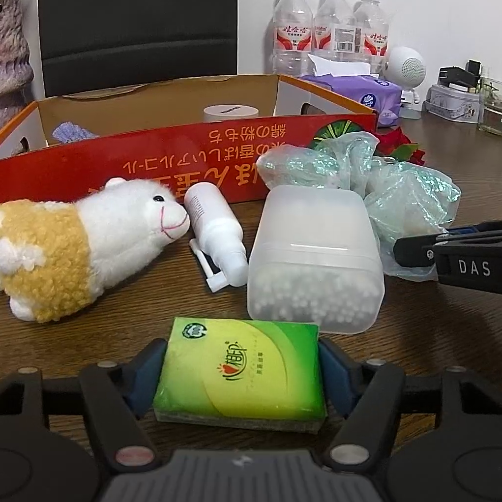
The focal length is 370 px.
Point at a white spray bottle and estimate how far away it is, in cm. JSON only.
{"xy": [215, 230], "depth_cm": 21.7}
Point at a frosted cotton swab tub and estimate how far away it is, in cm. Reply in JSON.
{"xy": [316, 257], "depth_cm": 16.7}
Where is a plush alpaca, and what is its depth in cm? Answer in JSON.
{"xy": [70, 248], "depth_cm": 16.6}
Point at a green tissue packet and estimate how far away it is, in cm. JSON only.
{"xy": [242, 370], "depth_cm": 13.3}
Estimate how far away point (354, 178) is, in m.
0.237
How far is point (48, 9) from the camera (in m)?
0.326
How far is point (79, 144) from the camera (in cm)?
22.2
